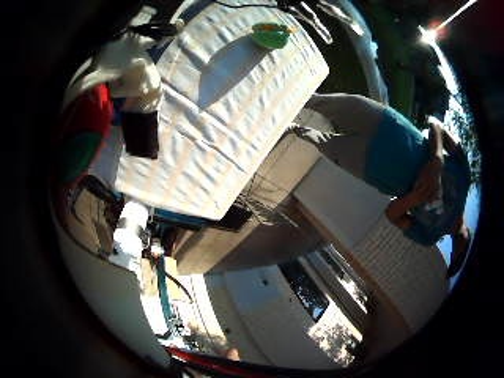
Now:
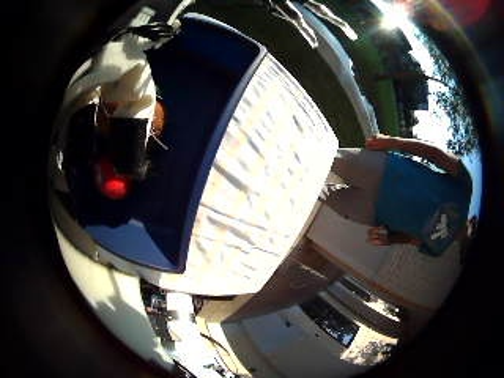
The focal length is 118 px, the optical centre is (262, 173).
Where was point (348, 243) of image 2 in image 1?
[334, 208]
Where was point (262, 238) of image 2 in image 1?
[221, 135]
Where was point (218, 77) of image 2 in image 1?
out of view
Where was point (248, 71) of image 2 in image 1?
out of view
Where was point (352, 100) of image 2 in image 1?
[366, 70]
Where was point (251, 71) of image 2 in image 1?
out of view
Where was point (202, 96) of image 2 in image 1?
out of view
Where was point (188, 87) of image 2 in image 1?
out of view
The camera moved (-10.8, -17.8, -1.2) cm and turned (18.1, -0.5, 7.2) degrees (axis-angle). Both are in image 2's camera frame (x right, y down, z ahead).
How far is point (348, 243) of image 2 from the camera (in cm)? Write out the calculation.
Same point in image 1: (334, 208)
Lens distortion: too large to triangulate
Depth ~ 114.9 cm
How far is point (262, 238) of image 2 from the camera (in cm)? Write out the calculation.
Same point in image 1: (221, 135)
Lens distortion: too large to triangulate
Depth ~ 31.4 cm
